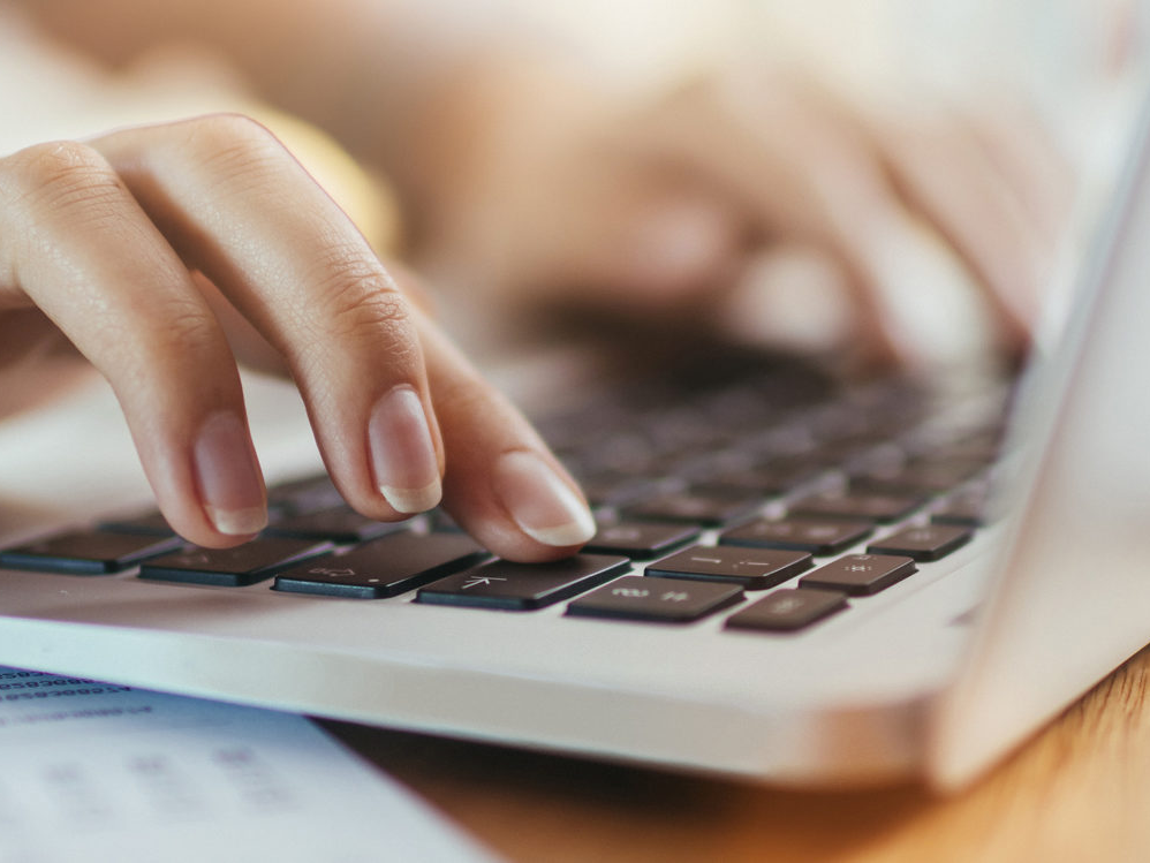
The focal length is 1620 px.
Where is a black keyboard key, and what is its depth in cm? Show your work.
Location: (385, 566)
Endpoints: (275, 585), (488, 553)
Size in the image = sqrt((488 - 275)^2 + (585 - 553)^2) = 215 px
Real size ≈ 2.3 cm
Distance from the camera = focal length * real size / size in the image = 1620 * 2.3 / 215 = 17.3 cm
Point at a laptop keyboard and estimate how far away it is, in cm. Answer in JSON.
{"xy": [660, 501], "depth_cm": 21.8}
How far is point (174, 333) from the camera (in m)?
0.175
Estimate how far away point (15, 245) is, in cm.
18.6
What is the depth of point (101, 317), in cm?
17.9
